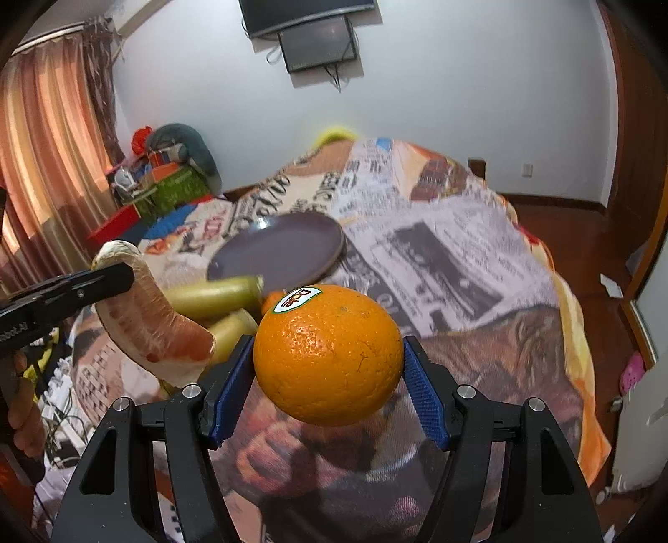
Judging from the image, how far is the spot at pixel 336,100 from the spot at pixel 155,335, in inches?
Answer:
~59.9in
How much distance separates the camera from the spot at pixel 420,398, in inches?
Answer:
~3.2in
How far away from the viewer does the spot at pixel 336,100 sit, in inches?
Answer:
~48.5in
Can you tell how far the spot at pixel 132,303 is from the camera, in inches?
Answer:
~5.2in
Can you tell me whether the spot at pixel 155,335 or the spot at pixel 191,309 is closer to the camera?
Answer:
the spot at pixel 155,335
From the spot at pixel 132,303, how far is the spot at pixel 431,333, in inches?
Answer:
~9.3in
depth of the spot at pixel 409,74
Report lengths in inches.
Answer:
~41.0in
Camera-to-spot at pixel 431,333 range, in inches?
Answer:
~8.4in
